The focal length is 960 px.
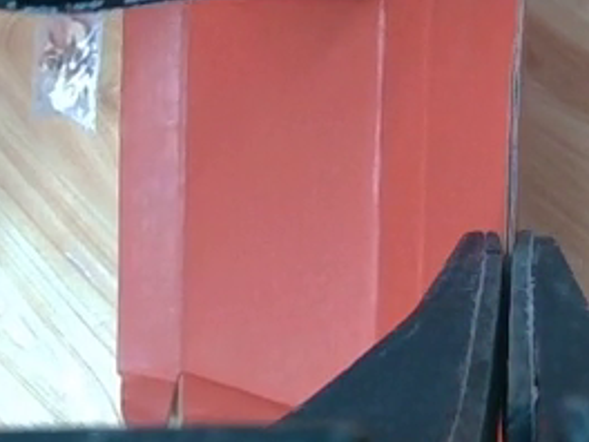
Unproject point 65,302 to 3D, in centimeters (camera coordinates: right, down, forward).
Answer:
(-7.4, 2.6, 34.7)

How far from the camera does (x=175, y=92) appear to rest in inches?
11.43

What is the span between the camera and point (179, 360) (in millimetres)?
306

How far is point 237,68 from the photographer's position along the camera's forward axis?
0.897 ft

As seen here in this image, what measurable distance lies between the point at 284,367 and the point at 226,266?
0.03 m

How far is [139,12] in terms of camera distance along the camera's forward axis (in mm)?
296

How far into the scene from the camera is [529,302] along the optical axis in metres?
0.11

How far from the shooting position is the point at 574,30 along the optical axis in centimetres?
22.9

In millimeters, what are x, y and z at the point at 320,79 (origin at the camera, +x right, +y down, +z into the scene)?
(8, -38, 257)

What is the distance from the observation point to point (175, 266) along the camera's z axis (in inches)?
11.84

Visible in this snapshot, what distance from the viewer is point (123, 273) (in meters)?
0.31

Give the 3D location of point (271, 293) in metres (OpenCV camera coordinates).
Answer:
(-0.005, 0.020, 0.280)

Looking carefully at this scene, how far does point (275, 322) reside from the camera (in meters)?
0.28
